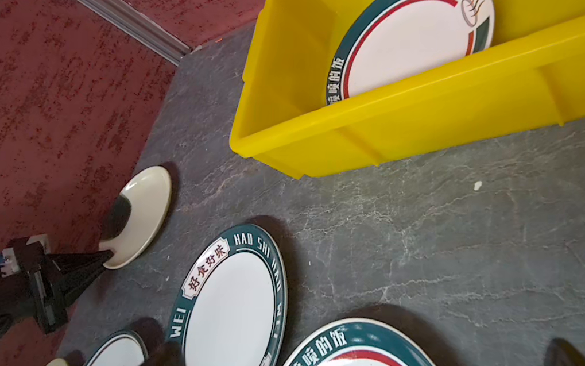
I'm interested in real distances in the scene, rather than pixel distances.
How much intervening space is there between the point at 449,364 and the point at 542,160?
0.476 feet

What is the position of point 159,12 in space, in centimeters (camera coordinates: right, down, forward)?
(-25.3, -31.5, 78.9)

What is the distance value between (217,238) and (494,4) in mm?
368

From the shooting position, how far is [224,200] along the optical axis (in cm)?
52.3

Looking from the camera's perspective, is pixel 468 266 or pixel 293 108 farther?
pixel 293 108

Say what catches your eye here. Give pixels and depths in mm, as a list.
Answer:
- yellow plastic bin [468, 122]: 265 mm

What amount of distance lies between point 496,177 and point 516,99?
0.062 meters

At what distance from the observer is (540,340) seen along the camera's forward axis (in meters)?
0.216

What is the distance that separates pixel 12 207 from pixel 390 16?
66.4cm

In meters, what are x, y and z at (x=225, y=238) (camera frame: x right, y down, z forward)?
(-0.070, 0.056, 0.460)

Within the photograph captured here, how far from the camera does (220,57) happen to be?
701 millimetres

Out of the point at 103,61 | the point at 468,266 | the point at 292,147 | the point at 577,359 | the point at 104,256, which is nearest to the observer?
the point at 577,359

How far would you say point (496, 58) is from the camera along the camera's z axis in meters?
0.190

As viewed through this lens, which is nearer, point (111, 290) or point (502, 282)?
point (502, 282)

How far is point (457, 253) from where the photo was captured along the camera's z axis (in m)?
0.271

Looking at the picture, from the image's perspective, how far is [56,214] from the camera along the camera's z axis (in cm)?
75.0

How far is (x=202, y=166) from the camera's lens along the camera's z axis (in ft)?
1.959

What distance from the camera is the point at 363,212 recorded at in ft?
1.142
